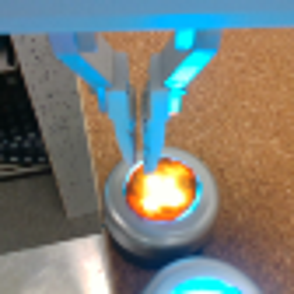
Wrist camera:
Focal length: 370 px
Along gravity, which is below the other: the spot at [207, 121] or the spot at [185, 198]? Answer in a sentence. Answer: The one that's lower is the spot at [207, 121].
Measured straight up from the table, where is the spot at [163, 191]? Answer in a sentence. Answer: Relative to the table, the height of the spot at [163, 191] is 4.3 cm.
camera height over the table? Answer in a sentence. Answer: The lens's height over the table is 21.9 cm.
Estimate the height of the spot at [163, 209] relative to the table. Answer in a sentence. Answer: Measured up from the table, the spot at [163, 209] is at 4.1 cm.
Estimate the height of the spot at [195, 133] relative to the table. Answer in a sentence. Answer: Measured up from the table, the spot at [195, 133] is at 0.0 cm.
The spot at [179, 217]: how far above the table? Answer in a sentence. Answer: The spot at [179, 217] is 4.0 cm above the table.
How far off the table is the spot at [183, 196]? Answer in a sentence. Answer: The spot at [183, 196] is 4.2 cm above the table.
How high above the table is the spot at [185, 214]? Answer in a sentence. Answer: Relative to the table, the height of the spot at [185, 214] is 4.0 cm.
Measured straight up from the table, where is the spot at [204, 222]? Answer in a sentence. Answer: Measured up from the table, the spot at [204, 222] is at 3.6 cm.
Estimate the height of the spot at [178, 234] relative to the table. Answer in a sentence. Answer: Relative to the table, the height of the spot at [178, 234] is 3.7 cm.
